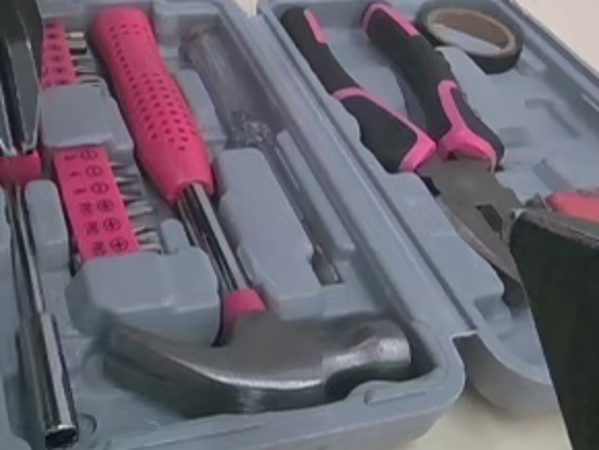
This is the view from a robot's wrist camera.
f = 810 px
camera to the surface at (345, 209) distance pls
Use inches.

approx. 9.5 inches

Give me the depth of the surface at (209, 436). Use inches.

approx. 7.3 inches

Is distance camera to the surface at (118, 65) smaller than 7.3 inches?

no

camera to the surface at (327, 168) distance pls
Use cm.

approx. 25.1 centimetres

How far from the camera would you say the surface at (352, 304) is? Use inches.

approx. 8.8 inches

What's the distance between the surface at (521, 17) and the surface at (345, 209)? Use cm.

approx. 16.3 centimetres

